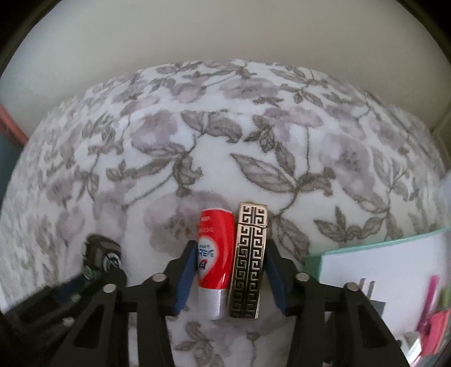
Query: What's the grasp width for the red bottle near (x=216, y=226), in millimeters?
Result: about 22 mm
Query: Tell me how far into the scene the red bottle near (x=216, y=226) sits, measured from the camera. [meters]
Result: about 0.103 m
